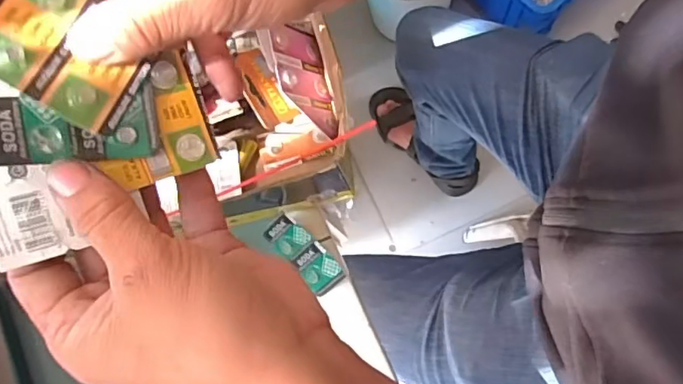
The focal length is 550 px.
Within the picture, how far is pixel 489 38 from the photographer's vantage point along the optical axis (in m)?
0.604

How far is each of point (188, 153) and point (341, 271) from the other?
0.139m

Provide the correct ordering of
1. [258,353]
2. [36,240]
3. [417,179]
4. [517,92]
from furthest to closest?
[417,179]
[517,92]
[36,240]
[258,353]

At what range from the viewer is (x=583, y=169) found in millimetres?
300

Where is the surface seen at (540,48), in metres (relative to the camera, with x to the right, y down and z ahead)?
(0.217, -0.155, 0.583)

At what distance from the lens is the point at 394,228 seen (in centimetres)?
108.4

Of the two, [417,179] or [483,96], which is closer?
[483,96]

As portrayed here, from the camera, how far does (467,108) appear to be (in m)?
0.622

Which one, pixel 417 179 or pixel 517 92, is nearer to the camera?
pixel 517 92

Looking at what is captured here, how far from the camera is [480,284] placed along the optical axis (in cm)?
51.5

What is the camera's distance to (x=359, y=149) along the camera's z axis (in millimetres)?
1112

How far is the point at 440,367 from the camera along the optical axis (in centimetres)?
52.0

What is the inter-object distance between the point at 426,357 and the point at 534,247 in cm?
15.9

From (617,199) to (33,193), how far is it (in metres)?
0.264

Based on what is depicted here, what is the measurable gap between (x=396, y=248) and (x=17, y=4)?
2.983 feet

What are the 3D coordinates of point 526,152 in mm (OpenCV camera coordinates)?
(203, -43, 583)

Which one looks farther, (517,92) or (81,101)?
(517,92)

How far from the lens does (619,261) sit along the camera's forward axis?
253 mm

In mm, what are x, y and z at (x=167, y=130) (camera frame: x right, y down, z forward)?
(-72, -26, 240)

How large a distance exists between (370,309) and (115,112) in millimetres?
390

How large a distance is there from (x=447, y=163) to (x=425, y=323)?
47.9 centimetres

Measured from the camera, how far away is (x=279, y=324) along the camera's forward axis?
203mm

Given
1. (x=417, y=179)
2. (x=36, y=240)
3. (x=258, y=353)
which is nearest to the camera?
(x=258, y=353)
